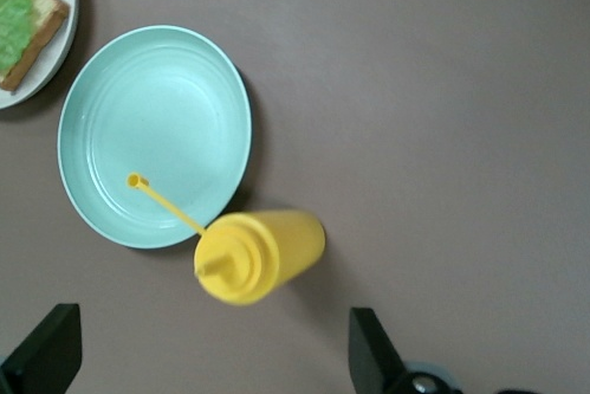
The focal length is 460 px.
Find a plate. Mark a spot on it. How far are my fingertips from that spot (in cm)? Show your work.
Where the fingertips would meet: at (218, 316), depth ~ 16.4 cm
Plate: at (157, 109), depth ~ 42.8 cm
Forward = object depth - fingertip depth = 42.8 - 16.4 = 26.4 cm
Right of the fingertips ~ -7.4 cm
Down from the fingertips ~ -9.8 cm
Total distance = sqrt(forward**2 + right**2 + down**2) = sqrt(26.4**2 + (-7.4)**2 + (-9.8)**2) = 29.1 cm
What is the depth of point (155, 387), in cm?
40.3
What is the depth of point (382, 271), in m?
0.346
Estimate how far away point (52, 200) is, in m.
0.467
